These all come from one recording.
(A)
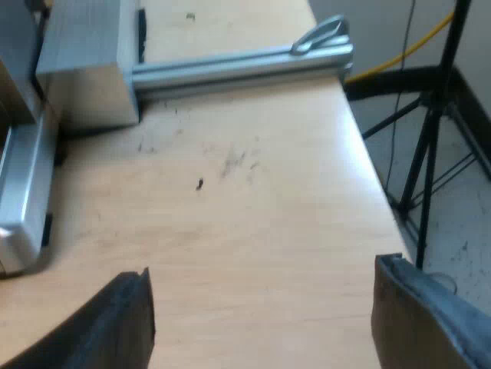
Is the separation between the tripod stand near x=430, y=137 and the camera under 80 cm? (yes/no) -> no
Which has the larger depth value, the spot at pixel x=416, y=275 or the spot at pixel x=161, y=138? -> the spot at pixel x=161, y=138
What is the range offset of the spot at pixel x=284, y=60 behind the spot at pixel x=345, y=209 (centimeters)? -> 10.2 cm
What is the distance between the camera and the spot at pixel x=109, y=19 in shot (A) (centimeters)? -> 49.5 cm
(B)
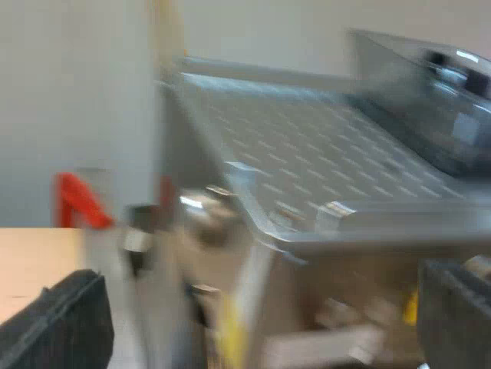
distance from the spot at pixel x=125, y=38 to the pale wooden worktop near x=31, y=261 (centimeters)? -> 31.7 cm
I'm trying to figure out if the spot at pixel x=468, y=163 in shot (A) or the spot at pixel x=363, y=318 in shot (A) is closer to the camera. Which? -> the spot at pixel x=363, y=318 in shot (A)
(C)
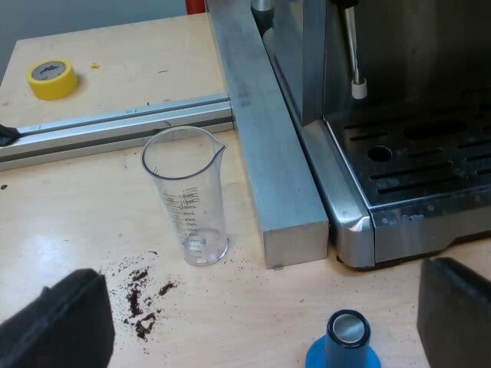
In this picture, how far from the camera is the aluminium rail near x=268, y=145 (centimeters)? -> 41.3 cm
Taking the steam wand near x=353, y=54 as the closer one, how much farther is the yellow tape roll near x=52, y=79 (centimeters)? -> 19.5 cm
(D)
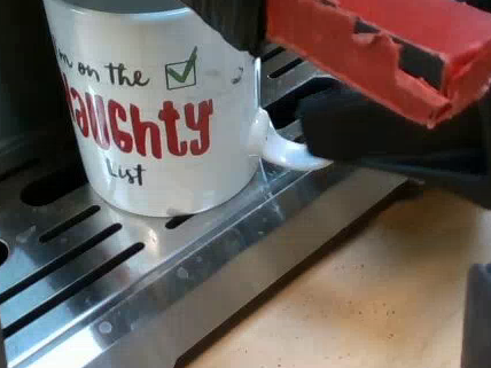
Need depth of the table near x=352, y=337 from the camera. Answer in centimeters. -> 31.4 cm
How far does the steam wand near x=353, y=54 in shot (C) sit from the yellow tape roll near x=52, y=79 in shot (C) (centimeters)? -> 37.7 cm
